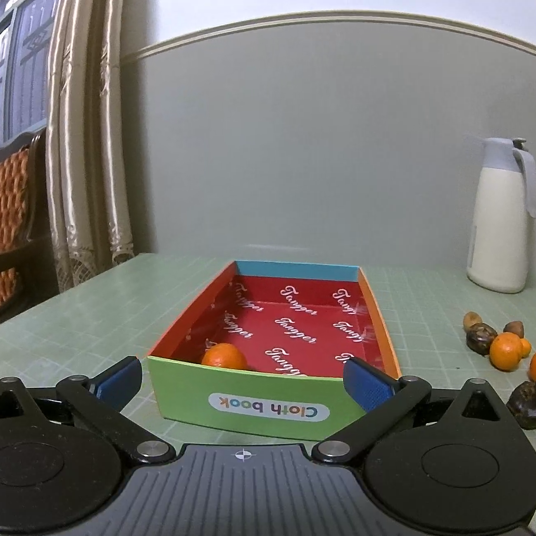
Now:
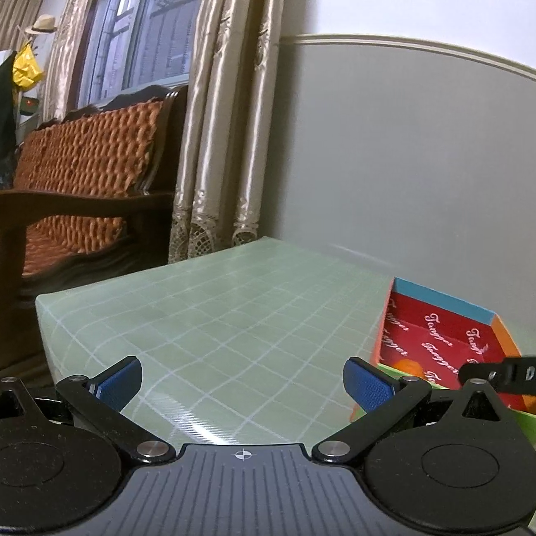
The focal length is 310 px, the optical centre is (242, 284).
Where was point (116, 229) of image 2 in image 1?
[12, 281]
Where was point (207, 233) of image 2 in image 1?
[85, 264]
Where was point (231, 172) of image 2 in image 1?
[96, 200]
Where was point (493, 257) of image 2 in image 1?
[369, 210]
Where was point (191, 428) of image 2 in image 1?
hidden
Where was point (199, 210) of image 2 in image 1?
[73, 245]
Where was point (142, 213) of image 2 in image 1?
[29, 260]
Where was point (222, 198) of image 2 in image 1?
[92, 228]
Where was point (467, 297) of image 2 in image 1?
[353, 258]
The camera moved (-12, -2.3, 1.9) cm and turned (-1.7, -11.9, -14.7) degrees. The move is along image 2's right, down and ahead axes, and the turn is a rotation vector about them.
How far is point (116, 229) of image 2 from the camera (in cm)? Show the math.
Match in image 1: (12, 281)
Lens distortion: too large to triangulate
Estimated depth ≈ 79.2 cm
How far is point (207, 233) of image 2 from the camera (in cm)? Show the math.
Match in image 1: (85, 264)
Lens distortion: too large to triangulate
Estimated depth ≈ 71.3 cm
